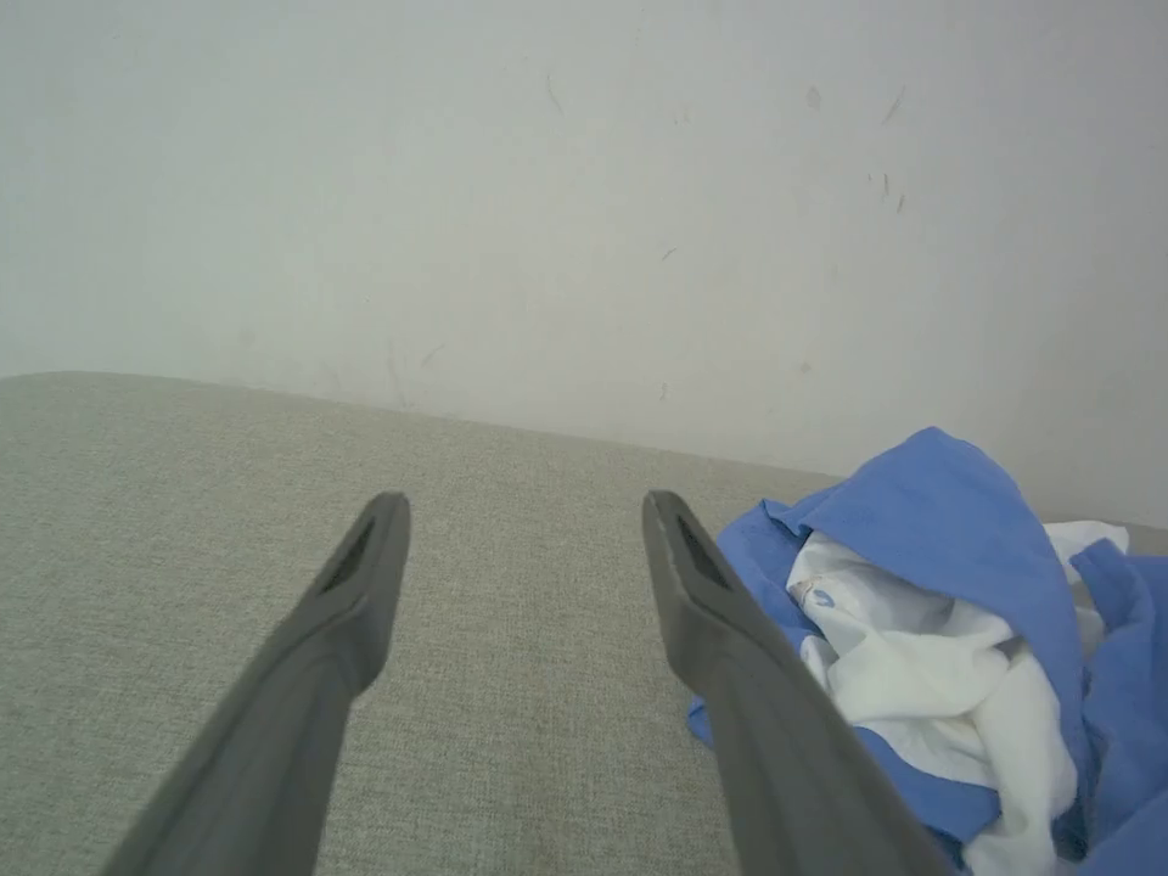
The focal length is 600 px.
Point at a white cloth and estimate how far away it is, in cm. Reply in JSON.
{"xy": [926, 670], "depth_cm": 19.5}
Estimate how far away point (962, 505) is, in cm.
27.1
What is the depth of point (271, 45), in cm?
46.2
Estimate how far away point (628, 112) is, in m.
0.473
